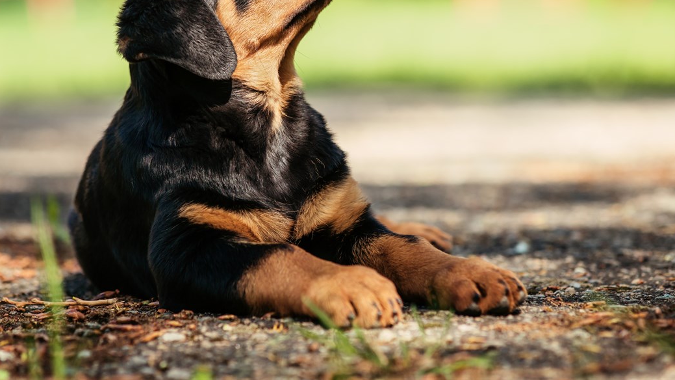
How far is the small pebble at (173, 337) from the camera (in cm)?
274.2
